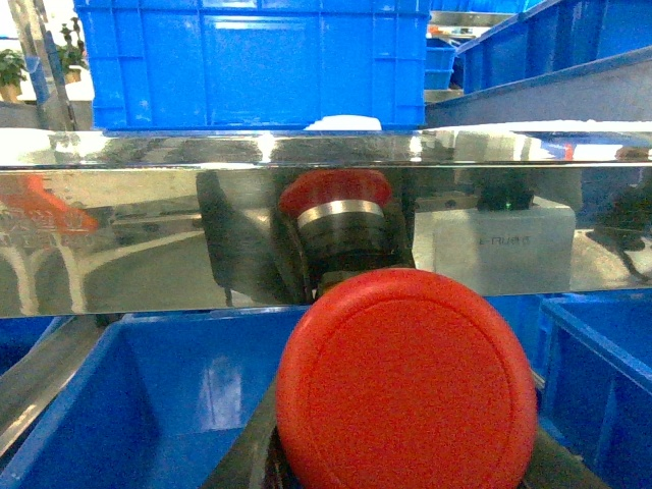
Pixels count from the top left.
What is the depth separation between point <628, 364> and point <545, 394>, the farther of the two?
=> About 15.6 cm
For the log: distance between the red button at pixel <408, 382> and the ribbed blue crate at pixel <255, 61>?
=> About 50.8 cm
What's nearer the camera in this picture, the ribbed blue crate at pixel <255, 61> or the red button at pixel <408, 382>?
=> The red button
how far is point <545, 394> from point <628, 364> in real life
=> About 17.9 cm
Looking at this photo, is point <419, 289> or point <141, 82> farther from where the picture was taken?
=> Point <141, 82>
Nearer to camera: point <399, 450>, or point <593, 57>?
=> Point <399, 450>
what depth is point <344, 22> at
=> About 49.1 cm
